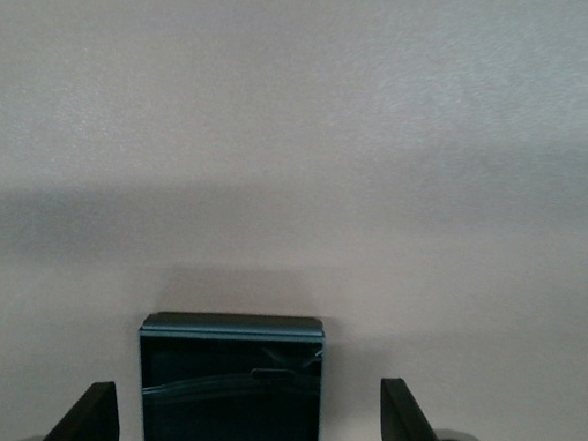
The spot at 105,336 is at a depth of 18.1 cm.
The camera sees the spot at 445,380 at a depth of 18.4 cm.
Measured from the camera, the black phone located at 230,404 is 16.8 cm away.
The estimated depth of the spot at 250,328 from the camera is 16.8 cm.
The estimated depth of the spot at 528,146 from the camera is 17.1 cm.
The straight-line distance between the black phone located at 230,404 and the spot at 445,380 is 8.8 cm.
